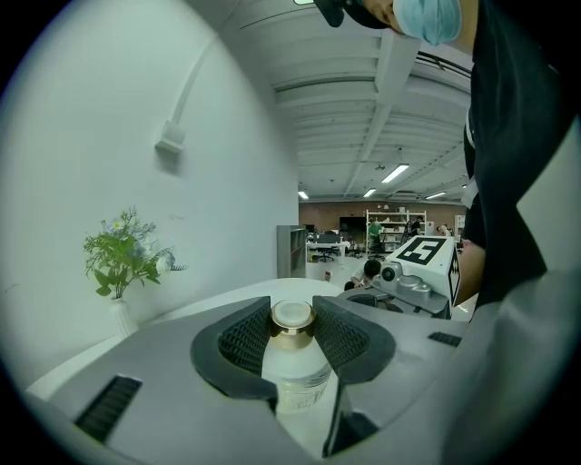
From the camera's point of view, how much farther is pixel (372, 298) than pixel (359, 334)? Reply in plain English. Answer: Approximately 8.8 centimeters.
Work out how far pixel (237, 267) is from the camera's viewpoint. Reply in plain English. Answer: Around 75.2 centimeters.
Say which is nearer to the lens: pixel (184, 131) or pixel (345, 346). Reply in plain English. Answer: I'd say pixel (345, 346).
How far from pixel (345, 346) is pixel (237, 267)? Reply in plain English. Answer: That's roughly 77.6 centimeters.
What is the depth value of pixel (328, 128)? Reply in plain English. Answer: The camera is 195.1 centimeters from pixel (328, 128).
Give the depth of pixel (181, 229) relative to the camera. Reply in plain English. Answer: I'd estimate 42.2 centimeters.
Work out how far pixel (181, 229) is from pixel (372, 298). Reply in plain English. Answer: I get 58.1 centimeters.
